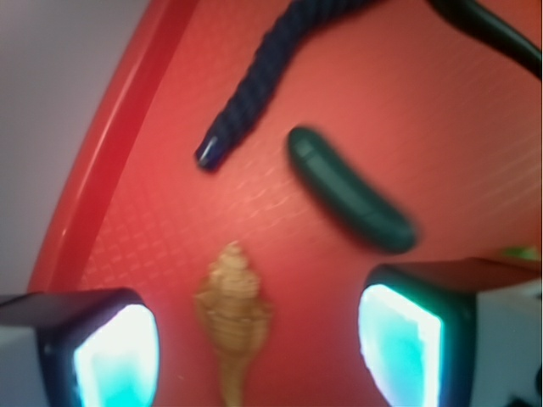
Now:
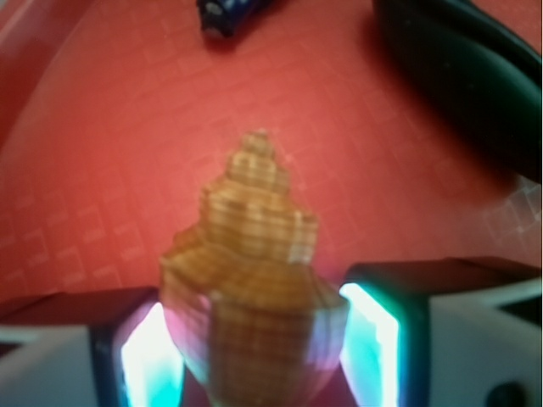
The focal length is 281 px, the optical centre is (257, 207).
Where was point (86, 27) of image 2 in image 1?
[135, 161]
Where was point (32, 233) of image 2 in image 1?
[121, 274]
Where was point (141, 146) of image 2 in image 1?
[171, 230]
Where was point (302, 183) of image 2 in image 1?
[251, 248]
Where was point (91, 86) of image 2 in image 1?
[143, 197]
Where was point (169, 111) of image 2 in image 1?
[184, 211]
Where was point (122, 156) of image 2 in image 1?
[162, 235]
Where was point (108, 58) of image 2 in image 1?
[150, 180]
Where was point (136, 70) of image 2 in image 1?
[165, 188]
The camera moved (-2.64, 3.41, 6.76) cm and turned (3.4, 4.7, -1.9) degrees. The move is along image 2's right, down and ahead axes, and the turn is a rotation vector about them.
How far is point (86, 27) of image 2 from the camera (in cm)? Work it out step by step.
Same point in image 1: (135, 161)
Lens distortion: too large to triangulate
Estimated depth: about 7.6 cm
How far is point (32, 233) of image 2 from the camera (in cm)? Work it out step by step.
Same point in image 1: (121, 274)
Lens distortion: too large to triangulate
Estimated depth: about 6.7 cm
